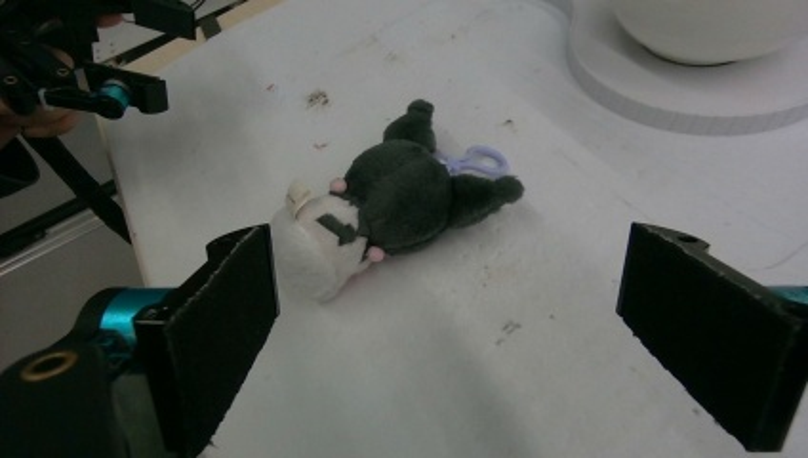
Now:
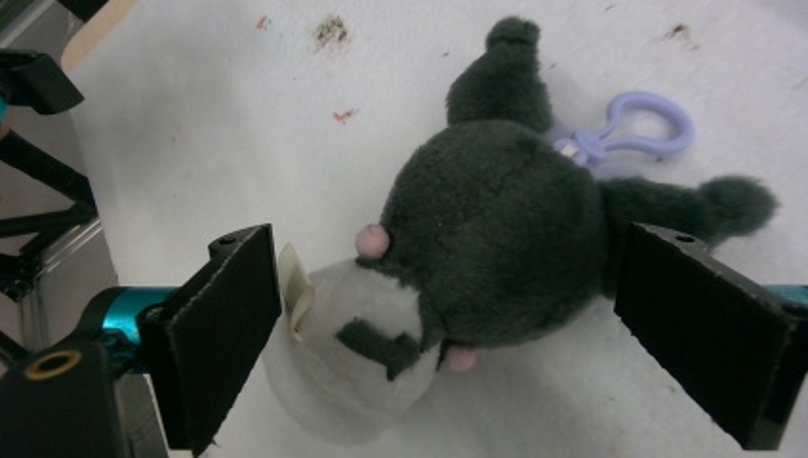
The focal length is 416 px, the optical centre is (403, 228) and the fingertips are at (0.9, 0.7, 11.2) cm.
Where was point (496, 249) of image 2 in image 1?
[397, 187]
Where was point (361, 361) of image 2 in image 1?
[326, 232]
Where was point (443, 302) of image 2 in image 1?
[369, 214]
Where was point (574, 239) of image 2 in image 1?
[433, 188]
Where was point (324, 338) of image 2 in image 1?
[310, 220]
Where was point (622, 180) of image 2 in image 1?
[462, 174]
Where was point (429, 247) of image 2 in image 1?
[366, 186]
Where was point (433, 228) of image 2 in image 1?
[369, 177]
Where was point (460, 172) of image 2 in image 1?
[384, 155]
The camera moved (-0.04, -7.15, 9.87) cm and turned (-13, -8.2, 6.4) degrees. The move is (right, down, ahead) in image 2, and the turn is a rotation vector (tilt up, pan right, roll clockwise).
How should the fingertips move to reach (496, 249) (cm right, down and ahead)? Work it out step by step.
In image 1: (397, 187)
Lens distortion: small
With the camera's turn undone = (397, 187) rotated by (13, 8.2, -6.4) degrees = (448, 85)
Disparity in y = 85 − 249 = -164 px
Pixels from centre = 85 − 228 = -143 px
Depth = (focal length × move down − pixels from centre × move ahead) ÷ disparity = (416 × (-7.15) − (-143) × 9.87) ÷ (-164) = (-2974.4 − (-1411.41)) ÷ (-164) = -1562.99 ÷ (-164) = 9.5 cm
Right of the camera = (x − centre x) × depth ÷ focal length = (496 − 403) × 9.5 ÷ 416 = 2.1 cm
Down from the camera = (y − centre y) × depth ÷ focal length = (249 − 228) × 9.5 ÷ 416 = 0.5 cm
Offset = (right, down, depth) − fingertips = (2.1, 0.5, 9.5) − (0.9, 0.7, 11.2) = (1.2, -0.2, -1.7) cm
Between the fingers? yes
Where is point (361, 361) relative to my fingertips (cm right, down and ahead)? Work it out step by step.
In image 1: (326, 232)
Lens distortion: small
With the camera's turn undone = (326, 232) rotated by (13, 8.2, -6.4) degrees = (381, 142)
Disparity in y = 142 − 361 = -219 px
Pixels from centre = 142 − 228 = -86 px
Depth = (focal length × move down − pixels from centre × move ahead) ÷ disparity = (416 × (-7.15) − (-86) × 9.87) ÷ (-219) = (-2974.4 − (-848.82)) ÷ (-219) = -2125.58 ÷ (-219) = 9.7 cm
Right of the camera = (x − centre x) × depth ÷ focal length = (361 − 403) × 9.7 ÷ 416 = -1.0 cm
Down from the camera = (y − centre y) × depth ÷ focal length = (361 − 228) × 9.7 ÷ 416 = 3.1 cm
Offset = (right, down, depth) − fingertips = (-1.0, 3.1, 9.7) − (0.9, 0.7, 11.2) = (-1.9, 2.4, -1.5) cm
Between the fingers? no
